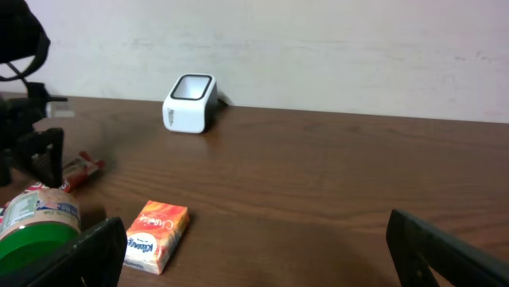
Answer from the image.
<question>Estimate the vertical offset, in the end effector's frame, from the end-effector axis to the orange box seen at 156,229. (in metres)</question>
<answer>down: 0.127 metres</answer>
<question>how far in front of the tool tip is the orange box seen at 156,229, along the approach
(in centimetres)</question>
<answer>approx. 13.7 centimetres</answer>
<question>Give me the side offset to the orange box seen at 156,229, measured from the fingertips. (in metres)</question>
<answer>left: 0.103 metres</answer>
